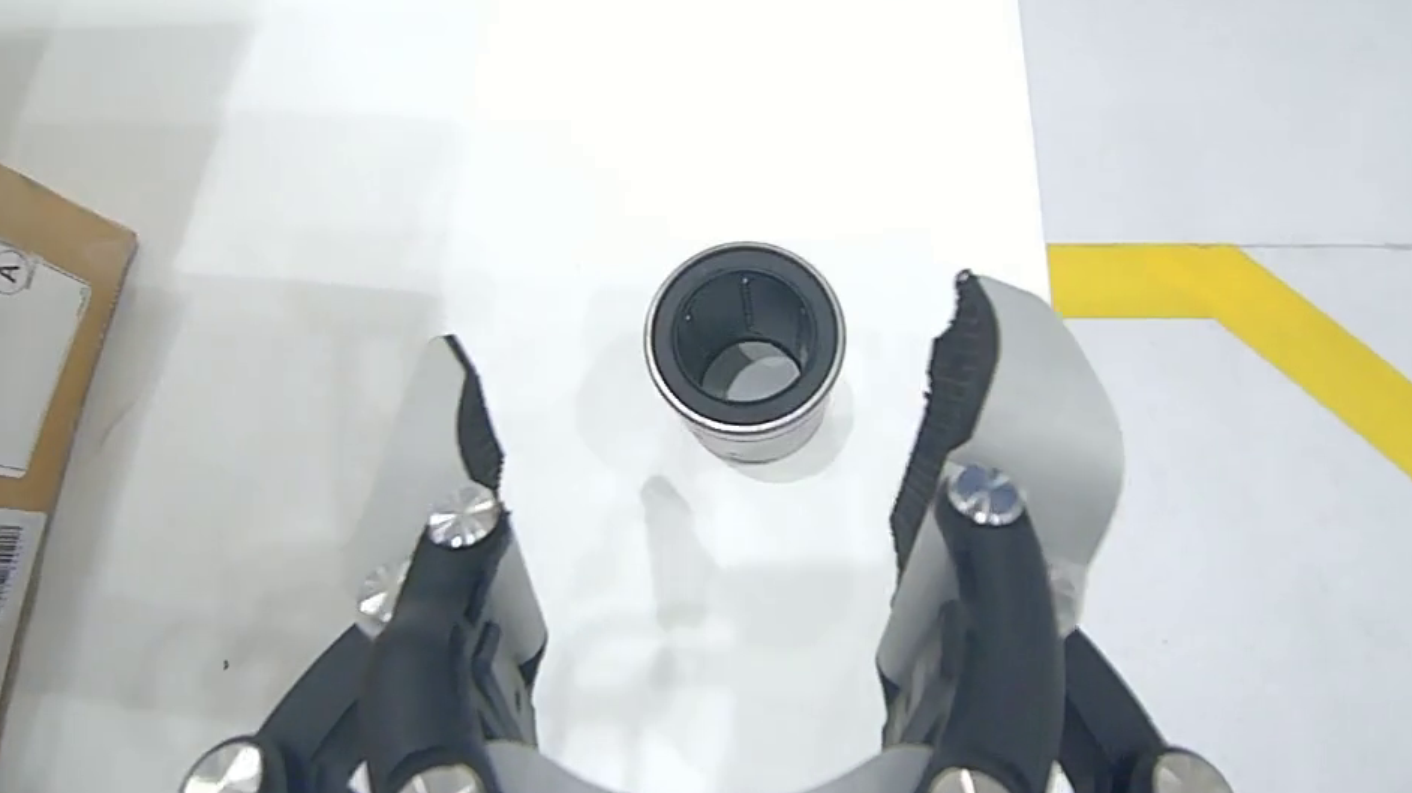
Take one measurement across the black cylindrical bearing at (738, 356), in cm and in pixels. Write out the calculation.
True size ≈ 4.9 cm
Edge pixels: (676, 410), (826, 283)
Size in pixels = √((826 − 676)² + (410 − 283)²) = 197 px
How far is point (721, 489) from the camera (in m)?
0.237
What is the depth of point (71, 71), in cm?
31.0
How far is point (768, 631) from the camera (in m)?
0.223
